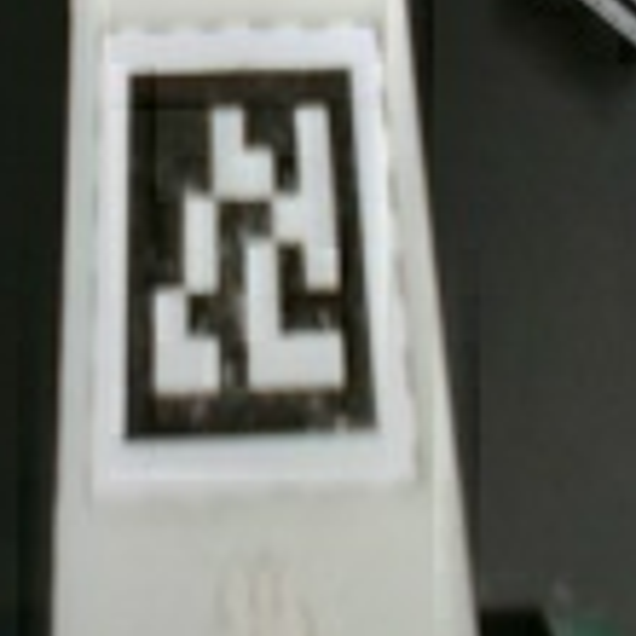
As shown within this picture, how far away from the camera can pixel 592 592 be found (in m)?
0.192

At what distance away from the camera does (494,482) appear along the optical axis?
0.194 meters

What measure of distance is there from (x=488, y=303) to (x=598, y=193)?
33 mm

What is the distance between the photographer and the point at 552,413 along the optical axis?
200 millimetres

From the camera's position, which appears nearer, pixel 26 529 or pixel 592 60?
pixel 26 529

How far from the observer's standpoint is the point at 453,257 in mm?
205

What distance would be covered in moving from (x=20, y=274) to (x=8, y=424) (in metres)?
0.019

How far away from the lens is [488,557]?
0.190m

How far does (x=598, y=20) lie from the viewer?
0.229m

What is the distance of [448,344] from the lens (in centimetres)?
20.0

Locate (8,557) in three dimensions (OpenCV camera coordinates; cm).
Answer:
(-5.9, 2.6, 17.0)

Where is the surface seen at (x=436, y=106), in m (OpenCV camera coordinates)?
(0.027, -0.027, 0.214)

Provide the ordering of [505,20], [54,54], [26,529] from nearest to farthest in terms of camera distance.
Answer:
[26,529] → [54,54] → [505,20]

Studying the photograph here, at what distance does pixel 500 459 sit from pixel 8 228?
0.106 metres

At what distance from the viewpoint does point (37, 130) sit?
19.2 cm

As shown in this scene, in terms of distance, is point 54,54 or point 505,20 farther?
point 505,20

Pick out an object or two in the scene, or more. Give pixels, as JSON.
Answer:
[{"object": "long white chair leg", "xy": [257, 193]}]

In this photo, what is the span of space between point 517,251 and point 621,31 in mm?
47
